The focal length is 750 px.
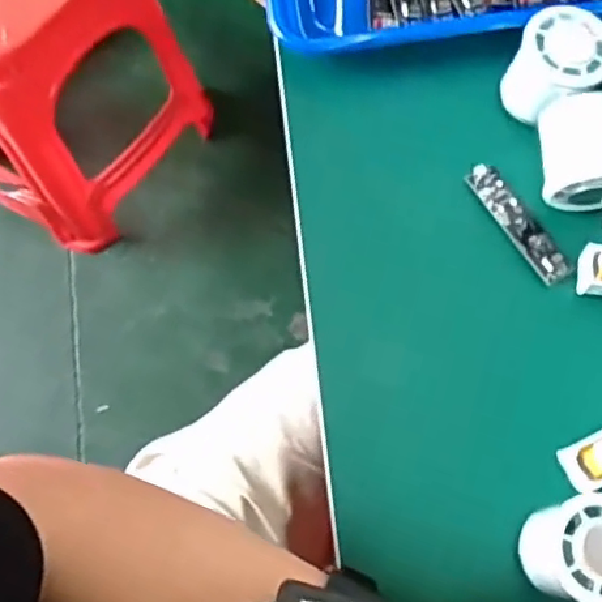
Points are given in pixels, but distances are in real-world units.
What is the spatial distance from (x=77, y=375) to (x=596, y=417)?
2.999 feet

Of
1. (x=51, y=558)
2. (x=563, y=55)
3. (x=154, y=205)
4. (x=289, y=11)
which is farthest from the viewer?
(x=154, y=205)

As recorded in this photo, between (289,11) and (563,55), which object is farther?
(289,11)

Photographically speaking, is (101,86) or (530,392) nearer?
(530,392)

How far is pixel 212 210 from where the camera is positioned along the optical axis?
4.541 ft

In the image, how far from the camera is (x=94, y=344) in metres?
1.257

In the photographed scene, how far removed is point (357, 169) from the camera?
1.663 feet

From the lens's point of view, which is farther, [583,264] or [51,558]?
[583,264]

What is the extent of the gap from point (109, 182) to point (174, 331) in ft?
0.843

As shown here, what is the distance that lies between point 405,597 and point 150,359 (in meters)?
0.822

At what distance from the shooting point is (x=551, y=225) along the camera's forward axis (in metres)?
0.500

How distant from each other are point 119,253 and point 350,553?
0.924m

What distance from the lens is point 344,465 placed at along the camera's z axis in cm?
47.6

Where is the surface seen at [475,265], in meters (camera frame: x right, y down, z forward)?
(0.117, -0.023, 0.504)

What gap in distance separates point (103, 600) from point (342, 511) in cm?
16.9

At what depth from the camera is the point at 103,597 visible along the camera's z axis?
0.349 meters

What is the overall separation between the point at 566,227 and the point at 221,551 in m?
0.305

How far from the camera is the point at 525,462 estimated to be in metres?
0.491

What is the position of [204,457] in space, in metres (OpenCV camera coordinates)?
(-0.082, 0.134, 0.644)

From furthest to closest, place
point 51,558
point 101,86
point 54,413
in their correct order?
point 101,86 → point 54,413 → point 51,558

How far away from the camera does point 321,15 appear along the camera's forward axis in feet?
1.841

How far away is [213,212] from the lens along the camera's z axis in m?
1.389

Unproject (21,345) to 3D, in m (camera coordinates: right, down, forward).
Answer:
(-0.460, 0.073, 1.248)
